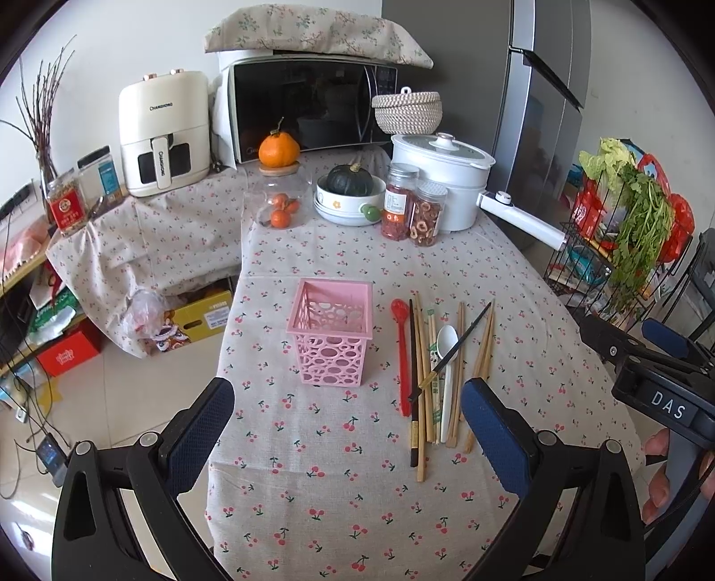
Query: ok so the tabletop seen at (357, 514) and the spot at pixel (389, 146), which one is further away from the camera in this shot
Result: the spot at pixel (389, 146)
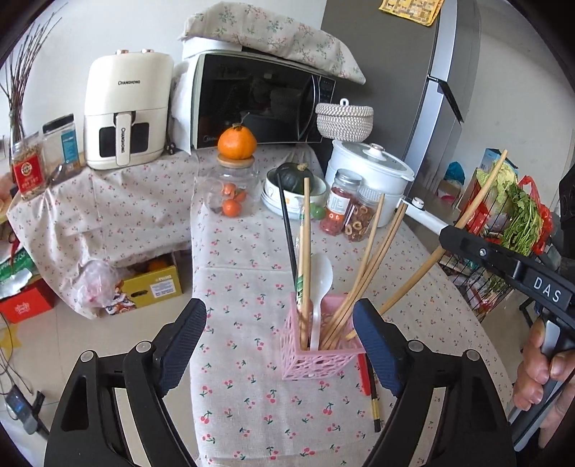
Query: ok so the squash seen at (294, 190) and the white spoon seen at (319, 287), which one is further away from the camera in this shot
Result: the squash
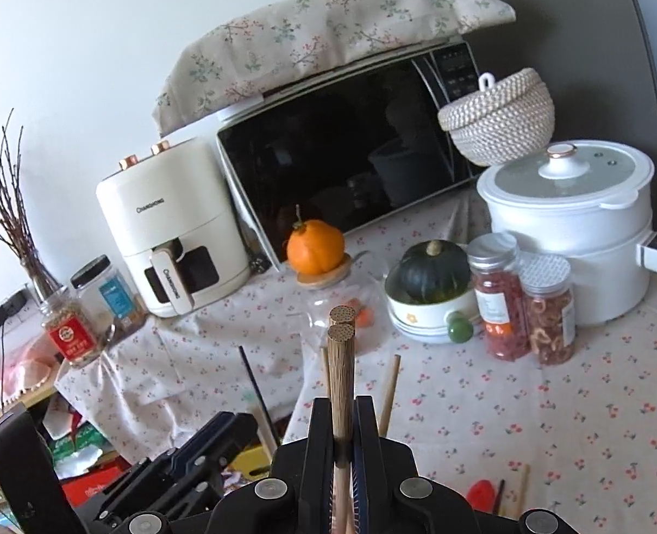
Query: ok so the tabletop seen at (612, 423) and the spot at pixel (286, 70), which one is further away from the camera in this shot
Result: the spot at pixel (286, 70)
